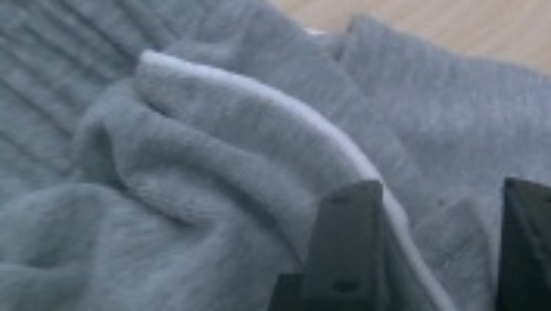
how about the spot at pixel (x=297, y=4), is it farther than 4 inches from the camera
Yes

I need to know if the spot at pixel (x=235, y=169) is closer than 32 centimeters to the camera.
Yes

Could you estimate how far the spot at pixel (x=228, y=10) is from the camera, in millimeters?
Somewhere near 185 millimeters.

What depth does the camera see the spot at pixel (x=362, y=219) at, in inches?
Looks like 3.8 inches.

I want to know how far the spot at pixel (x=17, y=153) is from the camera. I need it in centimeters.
About 17.4 centimeters.

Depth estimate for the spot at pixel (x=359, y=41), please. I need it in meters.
Somewhere near 0.188 meters.

